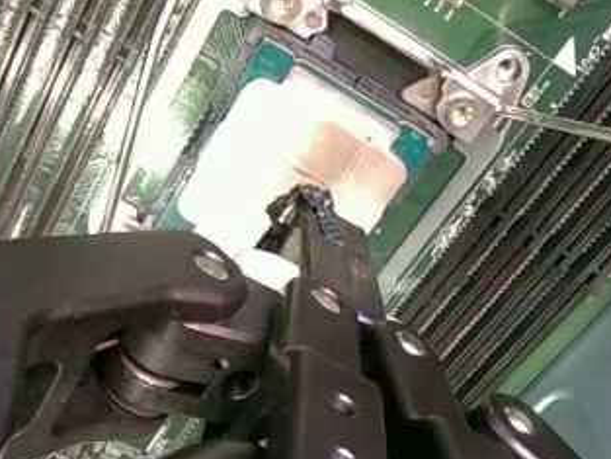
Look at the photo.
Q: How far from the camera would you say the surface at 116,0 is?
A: 16.7 cm
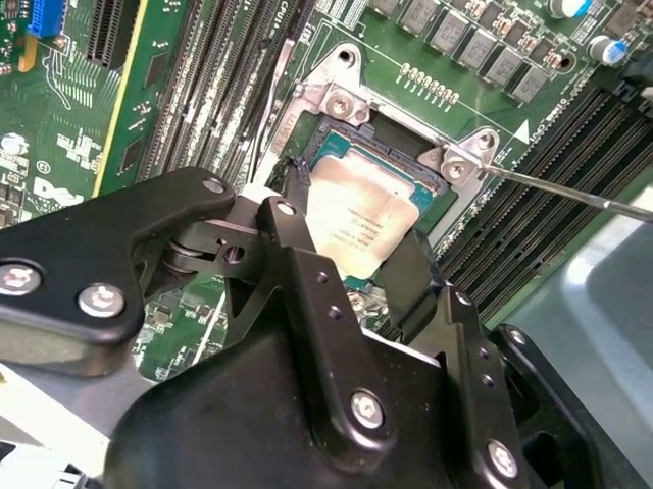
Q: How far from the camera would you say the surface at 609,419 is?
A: 12.8 cm
